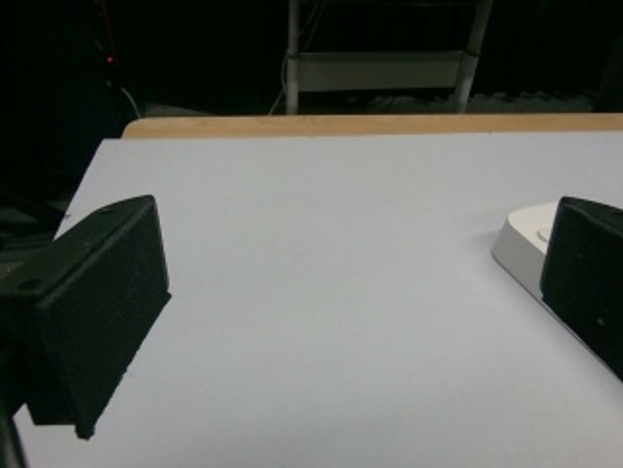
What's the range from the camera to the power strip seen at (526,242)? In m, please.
It's 0.268 m away.
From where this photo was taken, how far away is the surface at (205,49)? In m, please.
1.787 m, roughly.
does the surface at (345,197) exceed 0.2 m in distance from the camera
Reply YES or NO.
YES.
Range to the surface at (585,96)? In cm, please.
Depth: 243.2 cm.
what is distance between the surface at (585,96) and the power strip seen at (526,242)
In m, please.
Best guess: 2.744 m.
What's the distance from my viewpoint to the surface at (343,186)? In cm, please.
The camera is 37.2 cm from the surface at (343,186).
